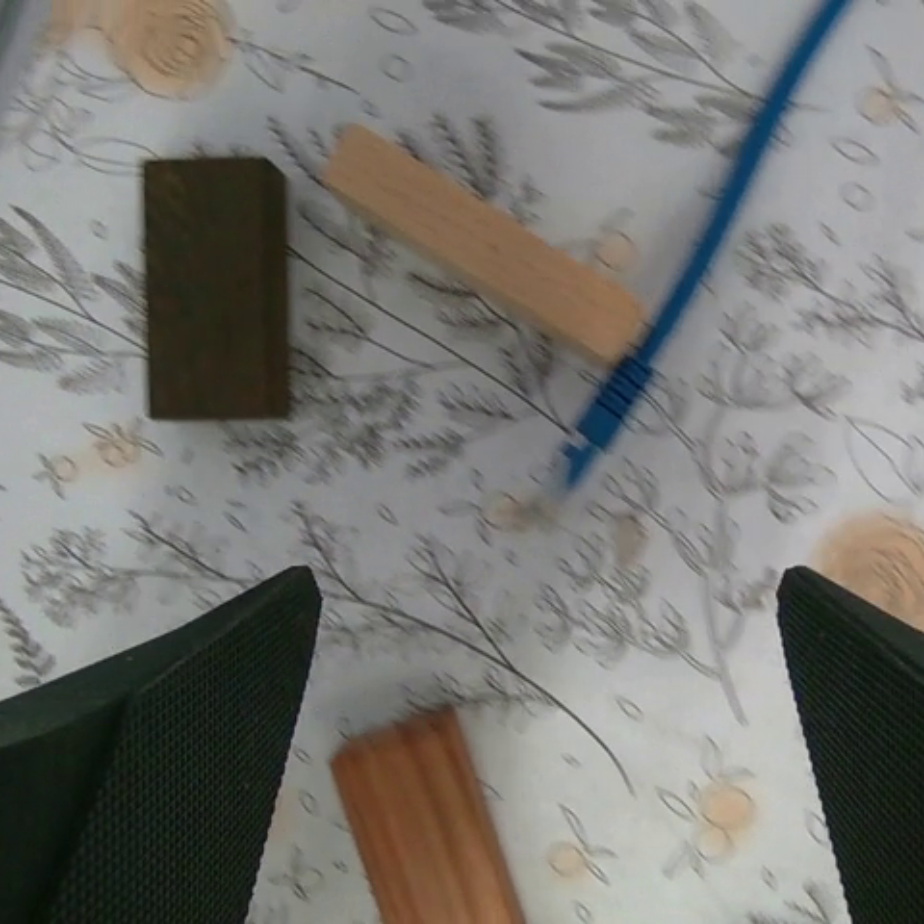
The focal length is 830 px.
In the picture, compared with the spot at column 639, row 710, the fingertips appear higher.
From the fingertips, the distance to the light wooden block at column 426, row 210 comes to 0.084 metres.
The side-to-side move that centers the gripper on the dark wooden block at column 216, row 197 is 0.077 metres left.
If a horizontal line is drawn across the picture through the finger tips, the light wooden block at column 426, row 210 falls above it.
